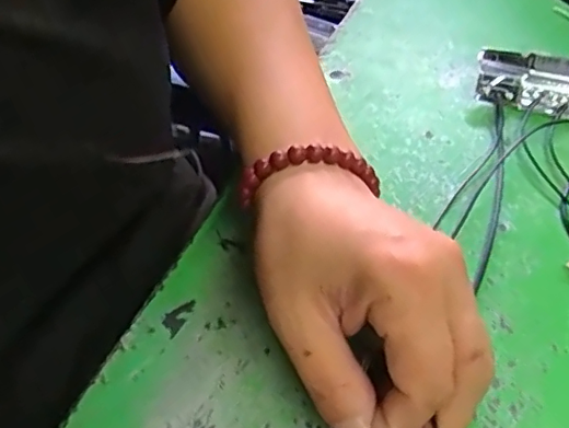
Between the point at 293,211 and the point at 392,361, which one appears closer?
the point at 392,361

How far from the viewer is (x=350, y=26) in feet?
1.454

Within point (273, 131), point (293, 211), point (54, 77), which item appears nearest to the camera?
point (54, 77)

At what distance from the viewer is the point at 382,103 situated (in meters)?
0.379

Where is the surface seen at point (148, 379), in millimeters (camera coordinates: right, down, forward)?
(-55, 67, 261)

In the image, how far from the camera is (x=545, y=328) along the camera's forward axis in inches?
10.60

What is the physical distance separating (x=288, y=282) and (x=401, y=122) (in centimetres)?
17.1

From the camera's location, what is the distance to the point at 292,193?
0.249 m

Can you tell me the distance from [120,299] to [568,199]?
0.754ft

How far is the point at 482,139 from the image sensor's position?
35.8cm

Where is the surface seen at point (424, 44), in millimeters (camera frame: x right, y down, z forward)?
(100, -122, 440)

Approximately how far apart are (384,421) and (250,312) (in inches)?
3.27

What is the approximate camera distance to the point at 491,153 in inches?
13.72

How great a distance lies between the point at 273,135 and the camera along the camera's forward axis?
10.56 inches

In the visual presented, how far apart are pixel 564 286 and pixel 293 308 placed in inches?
5.48

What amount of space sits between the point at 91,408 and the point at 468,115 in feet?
0.857

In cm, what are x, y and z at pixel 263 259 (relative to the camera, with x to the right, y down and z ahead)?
(-0.8, 1.8, 24.2)

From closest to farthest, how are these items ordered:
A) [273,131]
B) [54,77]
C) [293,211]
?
[54,77]
[293,211]
[273,131]

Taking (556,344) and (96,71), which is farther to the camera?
(556,344)

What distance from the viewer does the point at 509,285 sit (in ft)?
0.941

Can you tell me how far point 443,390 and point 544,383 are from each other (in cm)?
6.9

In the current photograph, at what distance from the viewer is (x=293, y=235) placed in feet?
0.777

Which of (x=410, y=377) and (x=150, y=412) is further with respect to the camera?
(x=150, y=412)
